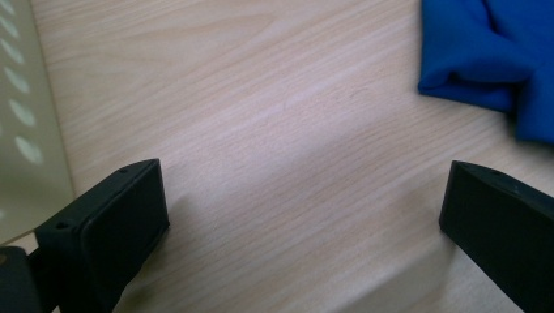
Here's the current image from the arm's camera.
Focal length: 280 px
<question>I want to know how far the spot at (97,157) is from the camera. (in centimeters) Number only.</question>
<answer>11.0</answer>
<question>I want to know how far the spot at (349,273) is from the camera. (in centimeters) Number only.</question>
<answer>9.3</answer>
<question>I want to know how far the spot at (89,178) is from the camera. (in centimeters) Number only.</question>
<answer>10.6</answer>
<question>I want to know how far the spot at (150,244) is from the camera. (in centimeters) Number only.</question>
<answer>7.7</answer>
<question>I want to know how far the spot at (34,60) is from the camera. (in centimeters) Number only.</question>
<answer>12.4</answer>
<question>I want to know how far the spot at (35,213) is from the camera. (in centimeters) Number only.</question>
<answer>9.0</answer>
